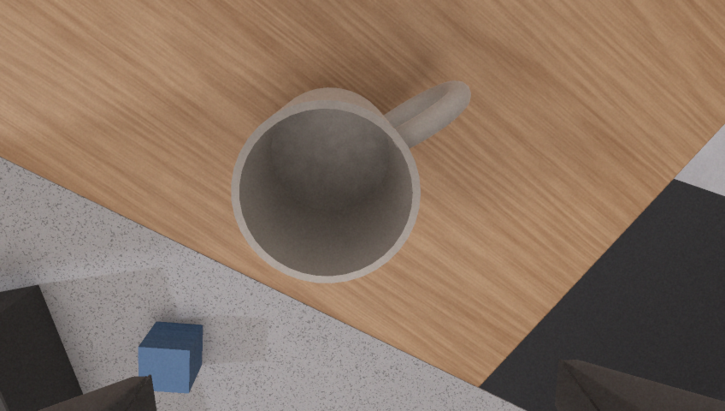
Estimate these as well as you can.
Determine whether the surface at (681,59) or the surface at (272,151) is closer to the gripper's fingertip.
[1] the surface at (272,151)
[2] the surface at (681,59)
1
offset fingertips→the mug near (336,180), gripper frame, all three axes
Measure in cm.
left: 0.9 centimeters / up: 1.4 centimeters / forward: 17.0 centimeters
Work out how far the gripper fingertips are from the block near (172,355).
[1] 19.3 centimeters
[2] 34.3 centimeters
1
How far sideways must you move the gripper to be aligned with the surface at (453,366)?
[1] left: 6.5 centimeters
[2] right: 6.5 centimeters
2
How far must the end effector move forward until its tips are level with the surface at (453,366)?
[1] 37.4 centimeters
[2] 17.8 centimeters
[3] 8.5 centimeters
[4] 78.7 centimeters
2
